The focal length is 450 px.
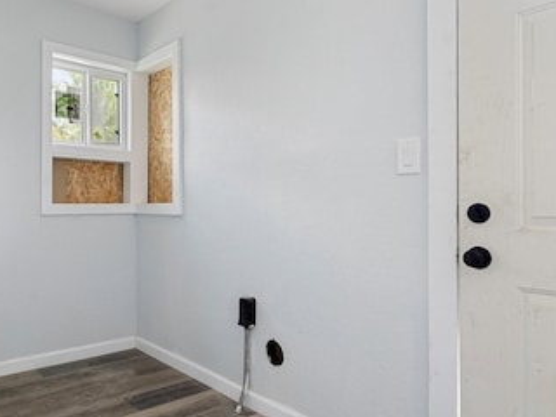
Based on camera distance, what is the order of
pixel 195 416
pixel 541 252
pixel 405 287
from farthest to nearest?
pixel 195 416 > pixel 405 287 > pixel 541 252

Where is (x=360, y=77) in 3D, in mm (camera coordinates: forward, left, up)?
(1931, -309, 526)

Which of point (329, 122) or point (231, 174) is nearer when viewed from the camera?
point (329, 122)

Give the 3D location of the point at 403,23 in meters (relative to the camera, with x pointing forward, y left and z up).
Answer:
(1.80, -0.44, 0.68)

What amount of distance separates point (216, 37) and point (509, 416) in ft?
7.23

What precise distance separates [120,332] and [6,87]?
5.92 ft

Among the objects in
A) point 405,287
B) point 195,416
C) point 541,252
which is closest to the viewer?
point 541,252

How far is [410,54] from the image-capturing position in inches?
70.4

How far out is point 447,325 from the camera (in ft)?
5.49

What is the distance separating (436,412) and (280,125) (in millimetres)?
1349

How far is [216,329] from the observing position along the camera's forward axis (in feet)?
8.47

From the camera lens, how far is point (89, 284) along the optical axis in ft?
9.66

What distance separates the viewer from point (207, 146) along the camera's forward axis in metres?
2.66

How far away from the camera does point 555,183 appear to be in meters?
1.49

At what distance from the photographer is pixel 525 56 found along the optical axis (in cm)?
153

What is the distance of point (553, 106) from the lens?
58.7 inches

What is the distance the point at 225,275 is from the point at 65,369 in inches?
48.6

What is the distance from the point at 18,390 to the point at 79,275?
0.81 metres

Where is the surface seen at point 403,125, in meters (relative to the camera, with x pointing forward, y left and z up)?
(1.80, -0.44, 0.30)

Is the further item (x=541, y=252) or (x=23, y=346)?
(x=23, y=346)

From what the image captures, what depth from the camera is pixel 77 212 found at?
2.88m

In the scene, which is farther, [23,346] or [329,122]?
[23,346]

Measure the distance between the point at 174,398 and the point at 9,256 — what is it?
1.33m
